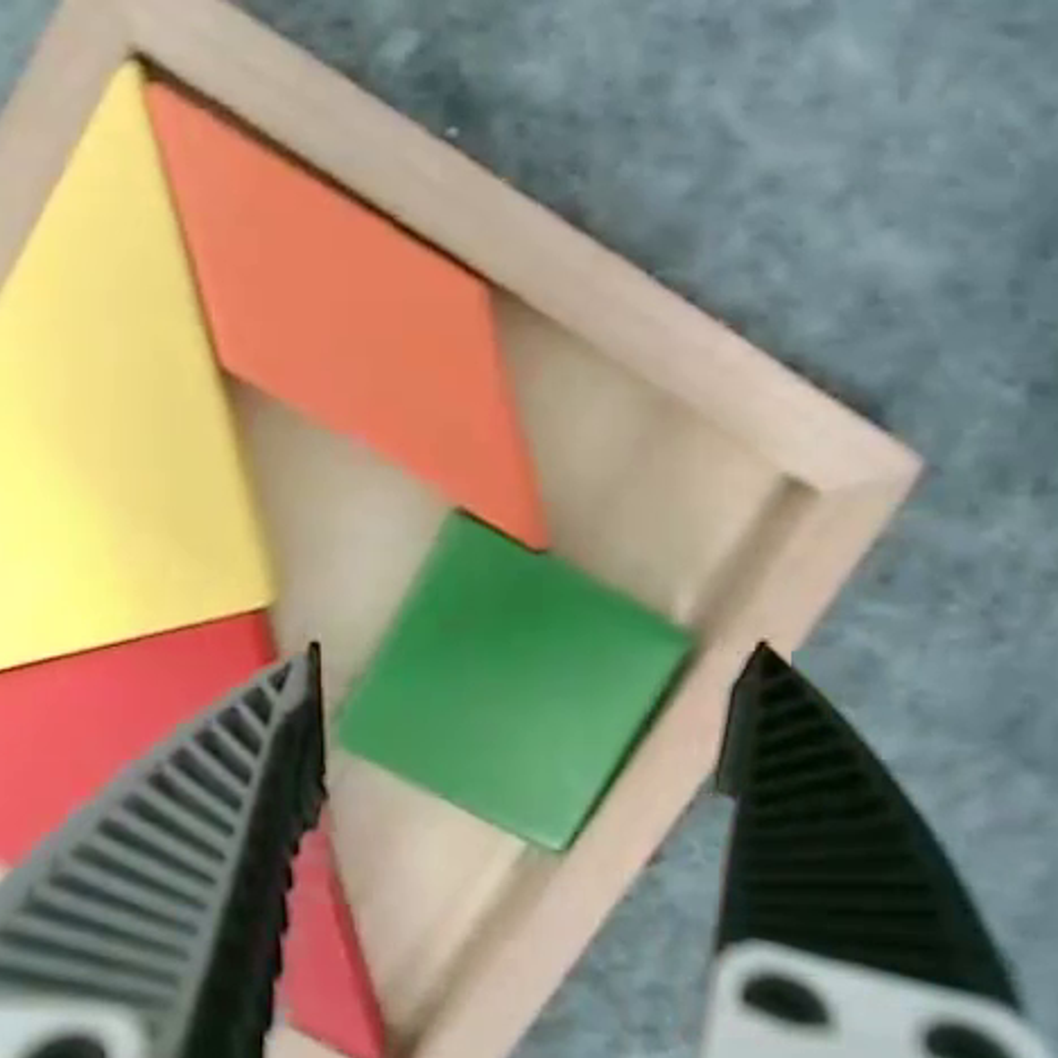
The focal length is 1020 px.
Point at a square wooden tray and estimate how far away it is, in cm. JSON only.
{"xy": [837, 484], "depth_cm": 13.2}
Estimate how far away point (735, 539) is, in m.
0.140
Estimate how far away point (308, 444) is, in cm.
13.2
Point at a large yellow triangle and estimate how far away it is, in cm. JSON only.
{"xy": [48, 500], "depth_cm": 13.2}
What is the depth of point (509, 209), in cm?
12.6
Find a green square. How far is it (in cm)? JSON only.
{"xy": [509, 681], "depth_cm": 13.5}
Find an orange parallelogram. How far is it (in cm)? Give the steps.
Pixel: (351, 317)
Edge pixels: (294, 406), (398, 229)
Span in pixels = sqrt((398 - 294)^2 + (406 - 229)^2) = 205 px
Actual span: about 2.5 cm
Depth = focal length * actual span / span in pixels = 1020 * 2.5 / 205 = 12.4 cm
